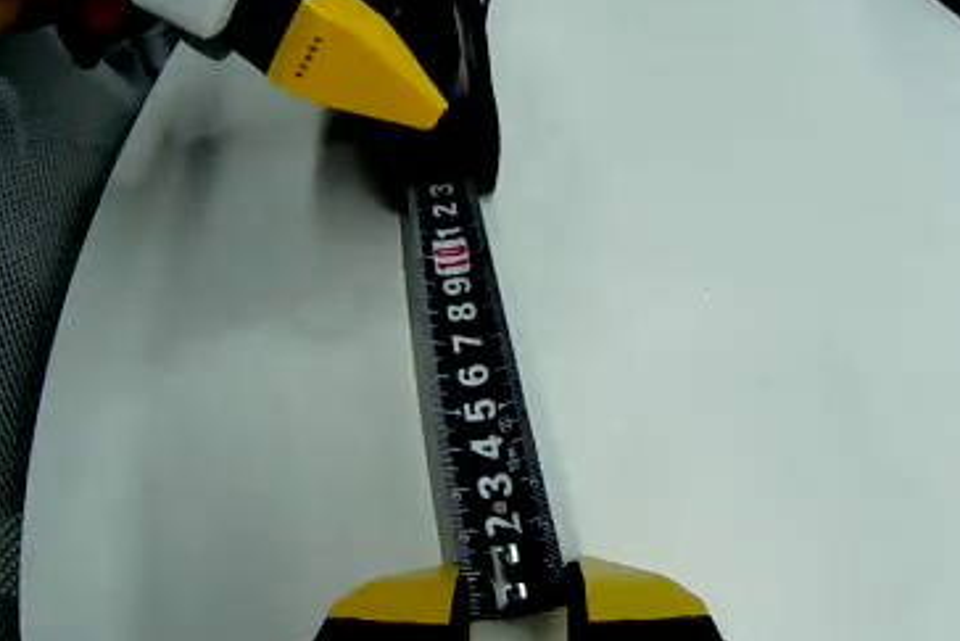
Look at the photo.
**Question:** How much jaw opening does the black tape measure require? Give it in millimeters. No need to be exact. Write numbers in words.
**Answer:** twenty-four millimetres

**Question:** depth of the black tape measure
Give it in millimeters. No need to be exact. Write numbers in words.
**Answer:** one hundred twenty-nine millimetres

